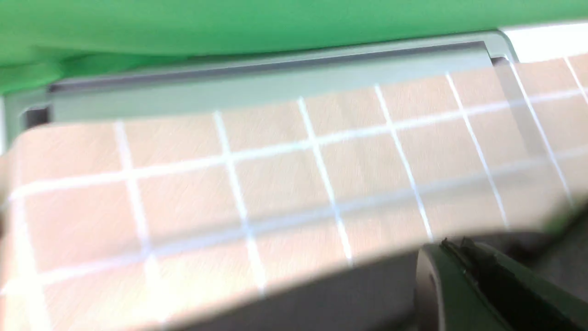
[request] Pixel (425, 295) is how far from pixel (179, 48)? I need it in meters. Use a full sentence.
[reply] Pixel (179, 48) and pixel (425, 295) sit about 0.17 meters from each other.
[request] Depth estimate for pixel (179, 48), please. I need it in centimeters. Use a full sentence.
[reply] The range from the camera to pixel (179, 48) is 21 centimeters.
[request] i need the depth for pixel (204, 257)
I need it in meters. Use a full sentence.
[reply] In this image, the depth of pixel (204, 257) is roughly 0.19 meters.
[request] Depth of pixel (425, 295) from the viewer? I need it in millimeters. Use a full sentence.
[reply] The distance from the camera to pixel (425, 295) is 108 millimeters.
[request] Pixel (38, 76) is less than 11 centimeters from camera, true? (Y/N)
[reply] N
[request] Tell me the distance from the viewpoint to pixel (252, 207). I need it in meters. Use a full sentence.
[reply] Seen from the camera, pixel (252, 207) lies at a depth of 0.20 meters.
